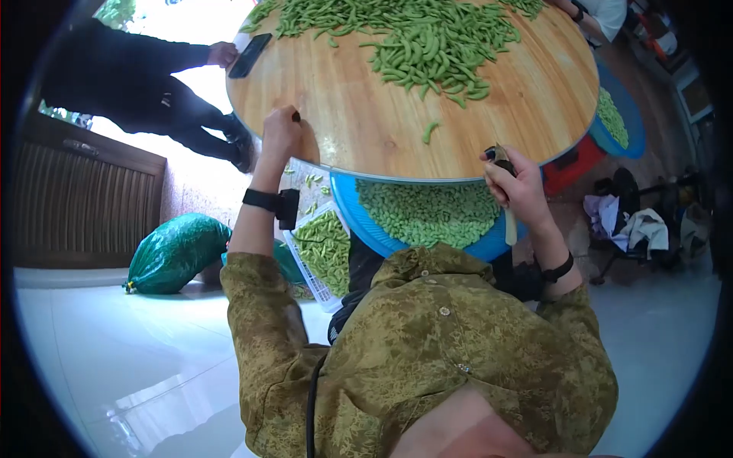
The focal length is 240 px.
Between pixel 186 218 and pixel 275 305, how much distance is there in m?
1.29

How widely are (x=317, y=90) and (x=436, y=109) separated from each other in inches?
9.53

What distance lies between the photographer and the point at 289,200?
1.240ft

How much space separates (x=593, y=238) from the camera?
0.87 metres

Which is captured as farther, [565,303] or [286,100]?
[286,100]

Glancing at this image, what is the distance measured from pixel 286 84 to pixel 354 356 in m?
0.52

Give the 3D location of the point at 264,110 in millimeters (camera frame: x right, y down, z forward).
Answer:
(-239, -249, 450)

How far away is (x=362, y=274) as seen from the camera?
0.52 m

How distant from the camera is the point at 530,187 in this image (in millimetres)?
245

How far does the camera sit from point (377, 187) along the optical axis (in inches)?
19.34

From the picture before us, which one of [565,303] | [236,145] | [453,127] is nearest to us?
[565,303]

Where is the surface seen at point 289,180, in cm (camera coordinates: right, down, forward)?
(-46.2, -22.9, 126.8)

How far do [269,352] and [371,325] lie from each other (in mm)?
115

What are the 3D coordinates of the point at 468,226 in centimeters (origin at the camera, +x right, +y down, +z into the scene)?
(20.9, 1.2, 47.1)

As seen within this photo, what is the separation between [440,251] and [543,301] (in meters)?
0.22

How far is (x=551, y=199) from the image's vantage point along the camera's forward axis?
1.05 metres

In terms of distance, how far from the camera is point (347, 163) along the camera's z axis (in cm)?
40.0

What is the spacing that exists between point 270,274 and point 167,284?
1117mm

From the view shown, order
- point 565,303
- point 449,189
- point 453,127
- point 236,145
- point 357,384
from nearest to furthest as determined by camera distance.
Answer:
1. point 357,384
2. point 565,303
3. point 453,127
4. point 449,189
5. point 236,145

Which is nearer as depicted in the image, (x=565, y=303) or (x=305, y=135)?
(x=565, y=303)

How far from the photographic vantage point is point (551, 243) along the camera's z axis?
26.1 cm

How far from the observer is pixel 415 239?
0.49 meters

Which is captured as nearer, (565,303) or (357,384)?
(357,384)
